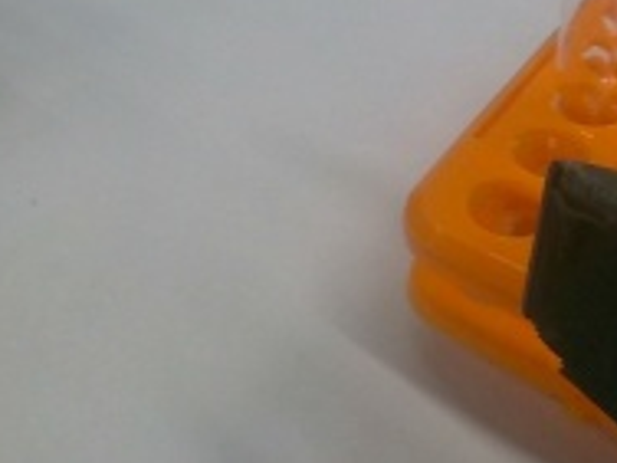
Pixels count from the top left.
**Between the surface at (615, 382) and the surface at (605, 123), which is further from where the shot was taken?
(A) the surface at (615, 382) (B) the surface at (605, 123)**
(B) the surface at (605, 123)

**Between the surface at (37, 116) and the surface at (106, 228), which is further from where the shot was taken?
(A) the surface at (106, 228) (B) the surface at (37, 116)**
(B) the surface at (37, 116)

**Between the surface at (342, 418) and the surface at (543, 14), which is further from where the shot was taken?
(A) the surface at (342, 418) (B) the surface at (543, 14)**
(B) the surface at (543, 14)

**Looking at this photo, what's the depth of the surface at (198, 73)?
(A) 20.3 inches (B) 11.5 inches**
(B) 11.5 inches

